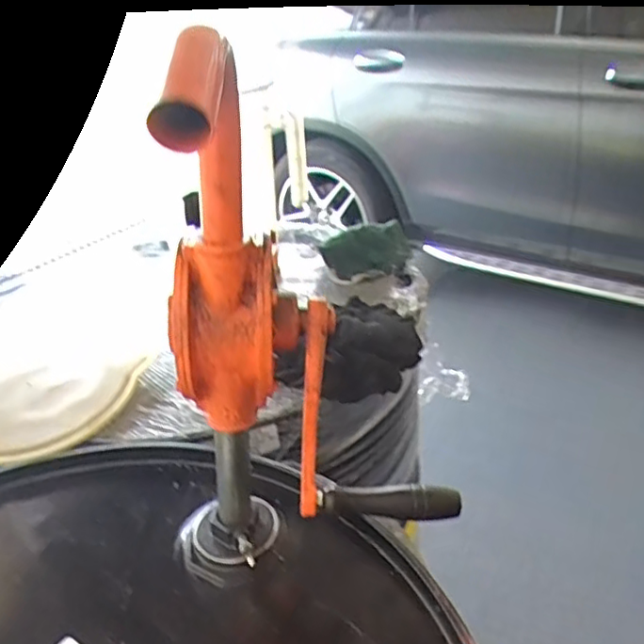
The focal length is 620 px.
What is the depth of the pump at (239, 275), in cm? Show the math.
Edges: (173, 47), (402, 385)
Real span ~ 25.9 cm
Span in pixels = sqrt((402 - 173)**2 + (385 - 47)**2) = 408 px
Distance from the camera = focal length * real span / span in pixels = 620 * 25.9 / 408 = 39.4 cm
